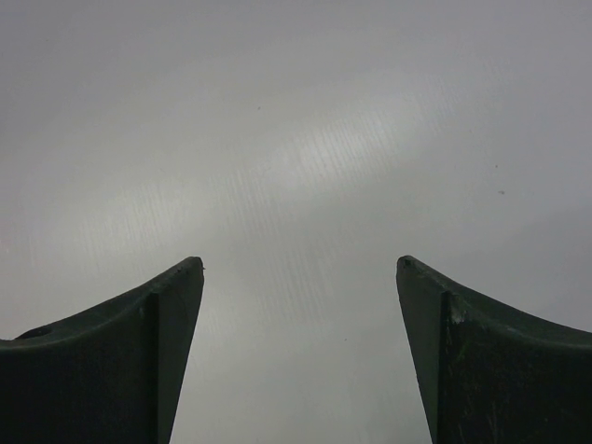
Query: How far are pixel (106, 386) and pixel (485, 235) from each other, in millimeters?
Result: 257 mm.
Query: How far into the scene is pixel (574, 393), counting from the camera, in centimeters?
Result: 5.5 cm.
